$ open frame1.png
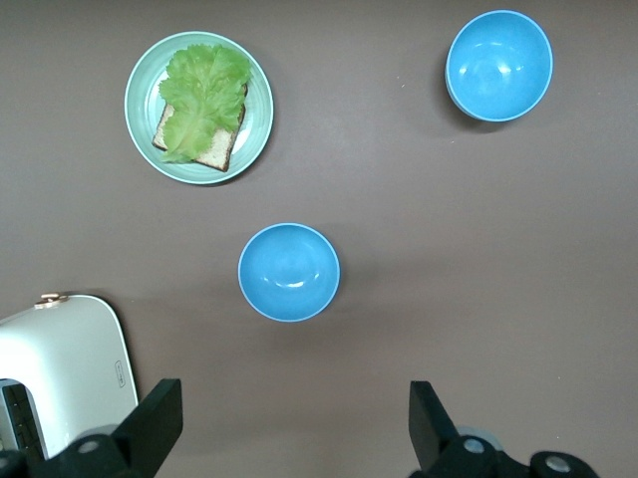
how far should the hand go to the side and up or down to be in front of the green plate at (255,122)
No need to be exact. You'd go 82 mm to the left and 196 mm up.
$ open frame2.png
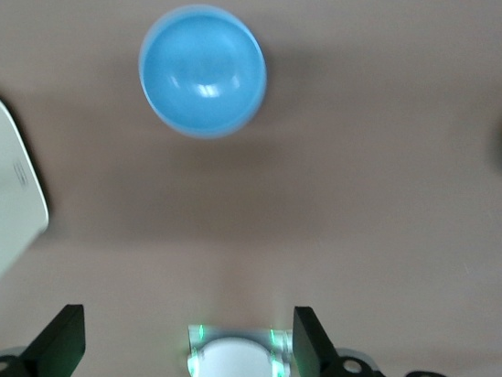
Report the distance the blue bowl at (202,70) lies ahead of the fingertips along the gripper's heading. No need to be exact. 269 mm from the fingertips.
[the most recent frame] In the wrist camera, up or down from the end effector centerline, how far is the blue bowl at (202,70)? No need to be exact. 168 mm up in the wrist view.
